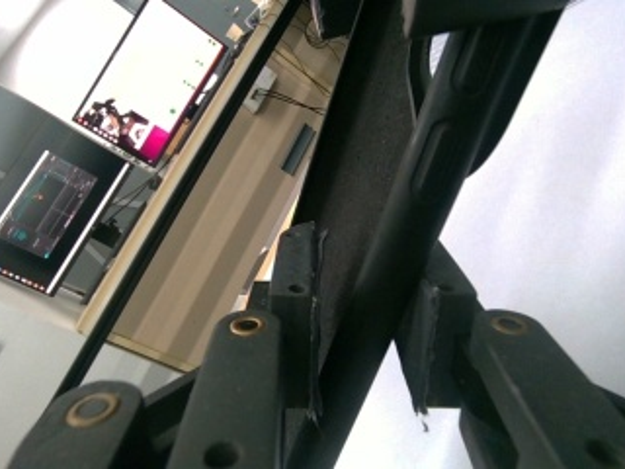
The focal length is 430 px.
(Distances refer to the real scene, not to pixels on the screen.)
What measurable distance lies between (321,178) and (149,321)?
141.5 centimetres

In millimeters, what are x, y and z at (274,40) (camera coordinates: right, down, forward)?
(-111, -564, 1226)

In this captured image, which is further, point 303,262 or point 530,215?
point 530,215

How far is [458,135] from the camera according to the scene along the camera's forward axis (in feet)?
0.248

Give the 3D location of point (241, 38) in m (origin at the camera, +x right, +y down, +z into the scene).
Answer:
(-0.287, -0.789, 1.699)

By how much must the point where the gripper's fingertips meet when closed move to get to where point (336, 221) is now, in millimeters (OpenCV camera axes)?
(-3, -11, 1)

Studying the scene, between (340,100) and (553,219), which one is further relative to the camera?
(553,219)

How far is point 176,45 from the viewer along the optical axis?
1747 mm

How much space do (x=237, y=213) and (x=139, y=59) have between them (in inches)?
31.01

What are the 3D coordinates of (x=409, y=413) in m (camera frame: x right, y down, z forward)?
(0.049, 0.090, 0.213)

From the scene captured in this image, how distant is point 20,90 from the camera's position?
1765 mm

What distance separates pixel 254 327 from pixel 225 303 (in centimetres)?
150.4

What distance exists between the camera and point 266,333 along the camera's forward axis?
71 millimetres

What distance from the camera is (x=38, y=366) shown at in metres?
1.234

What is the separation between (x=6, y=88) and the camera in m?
1.683

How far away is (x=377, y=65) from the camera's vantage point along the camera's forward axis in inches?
4.91

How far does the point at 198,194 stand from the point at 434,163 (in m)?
1.469

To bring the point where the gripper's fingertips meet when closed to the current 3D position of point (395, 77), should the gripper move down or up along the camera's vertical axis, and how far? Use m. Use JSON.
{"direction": "up", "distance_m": 0.050}

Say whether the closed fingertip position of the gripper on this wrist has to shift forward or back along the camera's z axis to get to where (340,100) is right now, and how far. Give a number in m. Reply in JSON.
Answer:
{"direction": "forward", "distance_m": 0.021}

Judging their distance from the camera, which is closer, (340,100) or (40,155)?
(340,100)

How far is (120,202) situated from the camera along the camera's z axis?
181.5 centimetres

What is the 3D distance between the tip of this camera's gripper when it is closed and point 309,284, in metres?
0.033

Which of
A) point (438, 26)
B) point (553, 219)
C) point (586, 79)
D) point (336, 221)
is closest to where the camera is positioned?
point (438, 26)

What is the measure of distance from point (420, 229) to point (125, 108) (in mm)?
1906

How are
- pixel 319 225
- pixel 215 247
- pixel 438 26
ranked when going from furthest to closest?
pixel 215 247 → pixel 319 225 → pixel 438 26

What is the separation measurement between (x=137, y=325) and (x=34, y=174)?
76.8cm

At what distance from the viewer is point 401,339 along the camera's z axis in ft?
0.289
